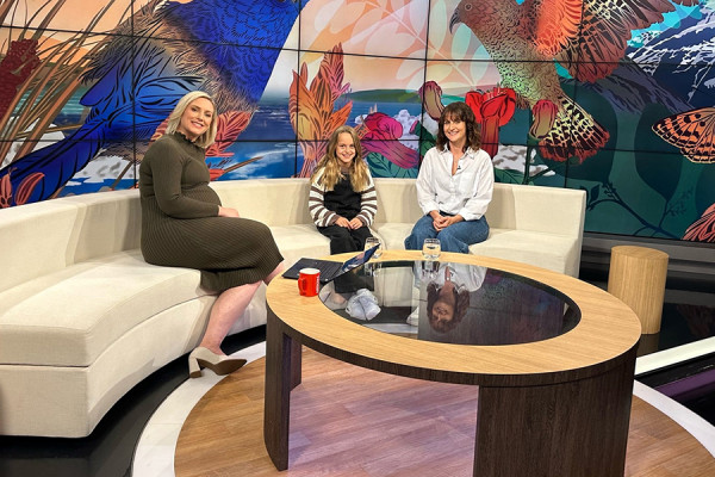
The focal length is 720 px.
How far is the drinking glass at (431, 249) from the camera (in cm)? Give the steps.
Opposite edges: (431, 238), (431, 261)
Physical size ≈ 10.6 cm
Size in the image = 261 - 238 = 23 px
Distance from the camera = focal length * physical size / size in the image = 720 * 10.6 / 23 = 331.8 cm
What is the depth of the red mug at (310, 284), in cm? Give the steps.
Opposite edges: (308, 268), (308, 297)
Physical size ≈ 11.7 cm
Size in the image = 297 - 268 = 29 px
Distance from the camera = focal length * physical size / size in the image = 720 * 11.7 / 29 = 290.5 cm
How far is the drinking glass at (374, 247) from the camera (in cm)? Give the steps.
Opposite edges: (375, 237), (375, 255)
Physical size ≈ 8.7 cm
Size in the image = 255 - 237 = 18 px
Distance from the camera = focal length * physical size / size in the image = 720 * 8.7 / 18 = 348.0 cm
